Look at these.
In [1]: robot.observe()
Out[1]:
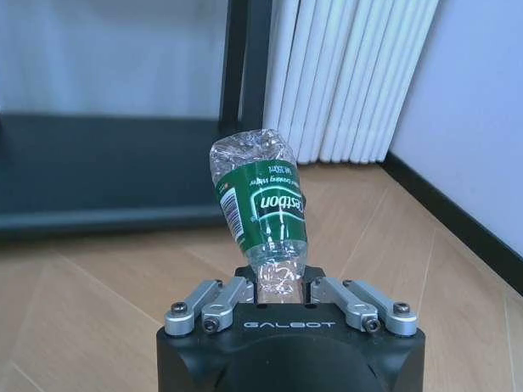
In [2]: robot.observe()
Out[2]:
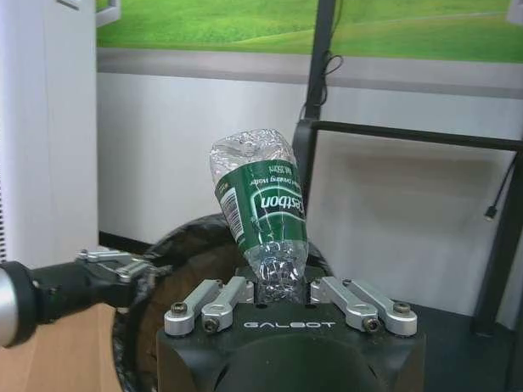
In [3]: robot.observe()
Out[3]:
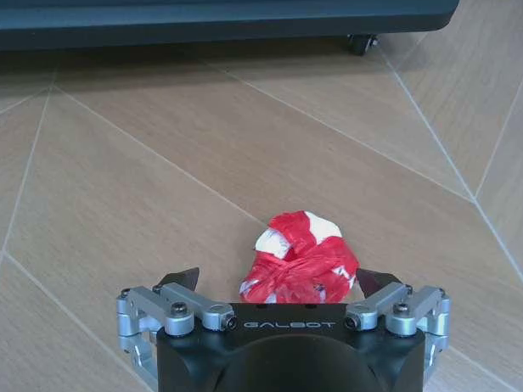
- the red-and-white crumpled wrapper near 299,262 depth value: 23 cm
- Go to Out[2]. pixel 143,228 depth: 129 cm
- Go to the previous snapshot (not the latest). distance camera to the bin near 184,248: 39 cm
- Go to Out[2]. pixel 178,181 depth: 121 cm
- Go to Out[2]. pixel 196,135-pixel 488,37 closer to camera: pixel 488,37
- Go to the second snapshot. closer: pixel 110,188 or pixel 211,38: pixel 211,38
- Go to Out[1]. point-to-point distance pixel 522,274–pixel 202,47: 85 cm
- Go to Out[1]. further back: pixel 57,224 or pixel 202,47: pixel 202,47
